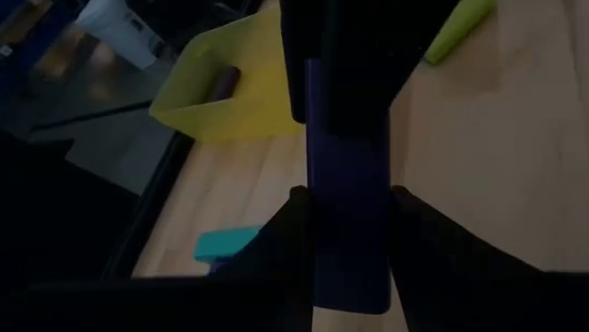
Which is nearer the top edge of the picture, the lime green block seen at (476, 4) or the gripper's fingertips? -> the lime green block seen at (476, 4)
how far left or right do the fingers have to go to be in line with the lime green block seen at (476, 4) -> right by 4.7 inches
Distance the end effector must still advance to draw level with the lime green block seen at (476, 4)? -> approximately 8.6 inches
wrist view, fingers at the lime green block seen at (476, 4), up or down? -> up
